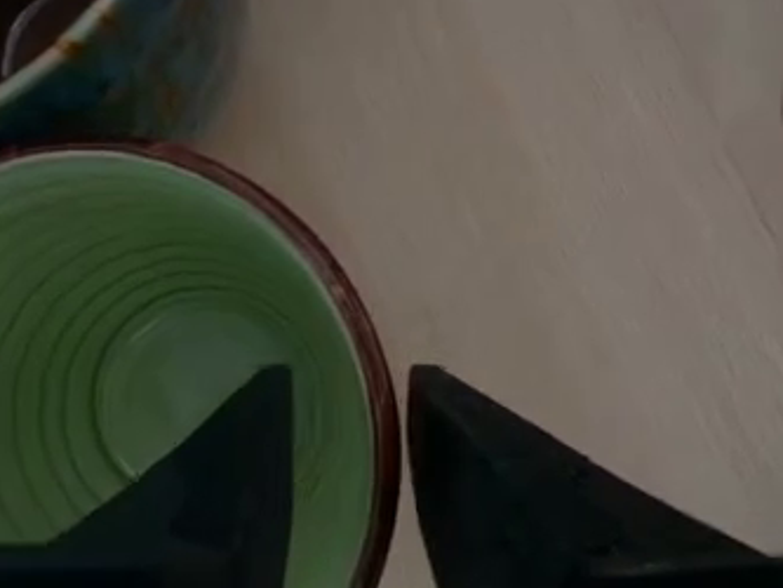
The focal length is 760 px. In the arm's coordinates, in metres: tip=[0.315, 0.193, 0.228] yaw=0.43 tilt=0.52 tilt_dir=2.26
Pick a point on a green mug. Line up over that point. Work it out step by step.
Green mug: pixel (67, 408)
Spot straight below the gripper: (365, 406)
Gap right in the image: about -0.063 m
Gap up in the image: about -0.001 m
Image right, in the arm's axes = (cos(yaw), sin(yaw)) = (cos(0.43), sin(0.43)) = (0.909, 0.417)
Image up, in the arm's axes = (-sin(yaw), cos(yaw)) = (-0.417, 0.909)
Move = gap right * image right + gap up * image up = -0.063 * (0.909, 0.417) + (-0.001) * (-0.417, 0.909) = (-0.057, -0.027) m
Target = tip + move = (0.315, 0.193) + (-0.057, -0.027) = (0.258, 0.166) m
Distance to move = sqrt((-0.057)^2 + (-0.027)^2) = 0.063 m
Lined up before moving (within 0.02 m)? 0.063 >= 0.02, so no
